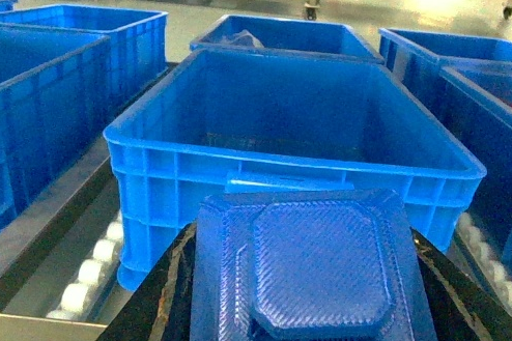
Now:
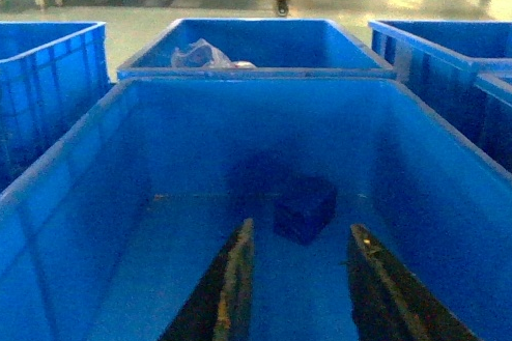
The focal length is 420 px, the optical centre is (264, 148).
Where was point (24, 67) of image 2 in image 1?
[119, 38]
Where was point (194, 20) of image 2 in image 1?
[238, 16]
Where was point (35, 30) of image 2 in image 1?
[112, 14]
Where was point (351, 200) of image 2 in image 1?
[345, 149]
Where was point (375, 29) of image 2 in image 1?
[383, 35]
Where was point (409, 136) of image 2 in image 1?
[384, 99]
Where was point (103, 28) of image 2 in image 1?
[165, 17]
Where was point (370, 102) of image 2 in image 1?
[364, 79]
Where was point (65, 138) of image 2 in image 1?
[172, 72]
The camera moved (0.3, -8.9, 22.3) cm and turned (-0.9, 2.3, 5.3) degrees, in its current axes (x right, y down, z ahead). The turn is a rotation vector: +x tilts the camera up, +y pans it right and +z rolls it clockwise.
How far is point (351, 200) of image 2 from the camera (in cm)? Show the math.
Match in image 1: (345, 149)
Lens distortion: small
Corrected for the turn = (345, 149) rotated by (0.9, -2.3, -5.3) degrees = (327, 136)
Shift in y = 136 - 200 = -64 px
Pixels from centre = 136 - 148 = -12 px
Depth = (focal length · move down - pixels from centre · move ahead) / shift = (420 · (-8.9) - (-12) · 22.3) / (-64) = (-3738 - (-267.6)) / (-64) = -3470.4 / (-64) = 54.2 cm
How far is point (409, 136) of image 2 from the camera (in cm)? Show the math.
Match in image 1: (384, 99)
Lens distortion: small
Corrected for the turn = (384, 99) rotated by (0.9, -2.3, -5.3) degrees = (361, 83)
Shift in y = 83 - 136 = -53 px
Pixels from centre = 83 - 148 = -65 px
Depth = (focal length · move down - pixels from centre · move ahead) / shift = (420 · (-8.9) - (-65) · 22.3) / (-53) = (-3738 - (-1449.5)) / (-53) = -2288.5 / (-53) = 43.2 cm
